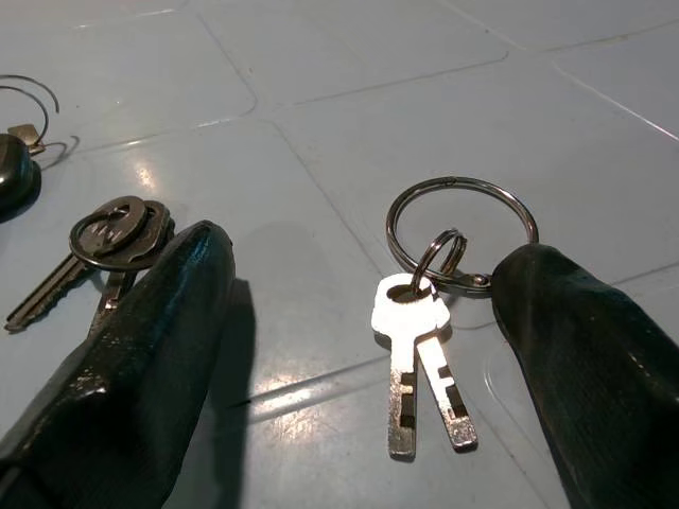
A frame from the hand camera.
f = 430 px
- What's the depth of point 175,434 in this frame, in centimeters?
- 6.9 cm
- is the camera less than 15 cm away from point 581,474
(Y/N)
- Y
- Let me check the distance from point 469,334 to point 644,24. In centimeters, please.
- 18.6 cm
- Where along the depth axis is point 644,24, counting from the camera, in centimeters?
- 19.4 cm
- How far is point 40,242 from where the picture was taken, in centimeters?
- 12.4 cm
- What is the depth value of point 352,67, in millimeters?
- 180 mm
